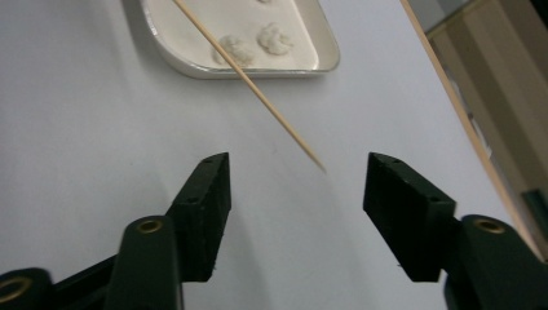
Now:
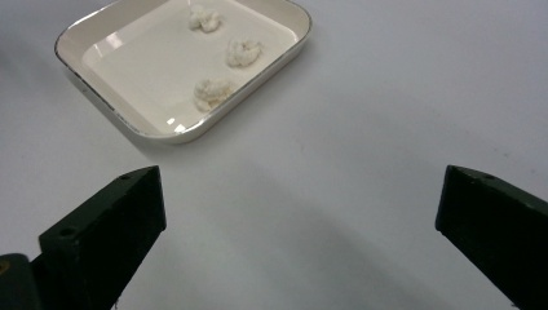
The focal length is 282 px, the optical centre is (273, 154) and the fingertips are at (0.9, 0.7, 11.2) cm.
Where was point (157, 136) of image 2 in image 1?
[165, 46]
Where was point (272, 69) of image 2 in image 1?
[289, 73]
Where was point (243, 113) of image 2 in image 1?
[245, 89]
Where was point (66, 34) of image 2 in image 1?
out of view
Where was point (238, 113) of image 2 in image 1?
[241, 85]
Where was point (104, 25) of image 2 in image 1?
out of view
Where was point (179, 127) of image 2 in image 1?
[186, 55]
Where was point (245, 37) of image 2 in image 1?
[286, 31]
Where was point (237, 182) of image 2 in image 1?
[207, 142]
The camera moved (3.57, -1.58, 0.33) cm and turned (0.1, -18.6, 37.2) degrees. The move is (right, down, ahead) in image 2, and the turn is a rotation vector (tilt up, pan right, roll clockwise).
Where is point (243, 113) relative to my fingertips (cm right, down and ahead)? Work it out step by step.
Same point in image 1: (245, 89)
Lens distortion: small
With the camera's turn undone = (245, 89) rotated by (-0.1, 18.6, -37.2) degrees = (297, 91)
Parallax in x = 297 - 243 = 54 px
Pixels from centre = 297 - 273 = 24 px
Depth = (focal length * move right - pixels from centre * move ahead) / parallax = (282 * 3.57 - 24 * 0.33) / 54 = (1006.74 - 7.92) / 54 = 998.82 / 54 = 18.5 cm
Right of the camera = (x - centre x) * depth / focal length = (243 - 273) * 18.5 / 282 = -2.0 cm
Down from the camera = (y - centre y) * depth / focal length = (113 - 154) * 18.5 / 282 = -2.7 cm
Offset = (right, down, depth) - fingertips = (-2.0, -2.7, 18.5) - (0.9, 0.7, 11.2) = (-2.9, -3.4, 7.3) cm
Between the fingers? no
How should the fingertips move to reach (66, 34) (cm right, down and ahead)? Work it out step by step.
Same point in image 1: out of view, so can't triangulate
Estimated depth ~ 20.9 cm
Right of the camera ~ -15.5 cm
Down from the camera ~ -9.0 cm
Offset = (right, down, depth) - fingertips = (-15.5, -9.0, 20.9) - (0.9, 0.7, 11.2) = (-16.4, -9.7, 9.7) cm
Between the fingers? no
